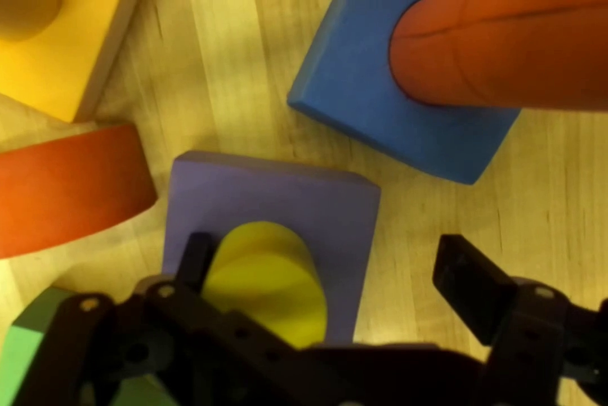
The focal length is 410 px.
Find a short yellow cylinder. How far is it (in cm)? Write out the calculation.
Position in the image: (267, 287)
Edges: (217, 252), (325, 305)
Apparent size = sqrt((325 - 217)**2 + (305 - 252)**2) = 120 px
Physical size ~ 3.8 cm
Depth = focal length * physical size / apparent size = 410 * 3.8 / 120 = 13.0 cm
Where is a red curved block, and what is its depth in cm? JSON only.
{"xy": [50, 195], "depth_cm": 14.7}
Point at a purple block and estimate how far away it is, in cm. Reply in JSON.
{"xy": [275, 191], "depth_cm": 15.1}
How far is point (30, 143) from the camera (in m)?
0.181
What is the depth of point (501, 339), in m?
0.089
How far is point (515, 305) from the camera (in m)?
0.106
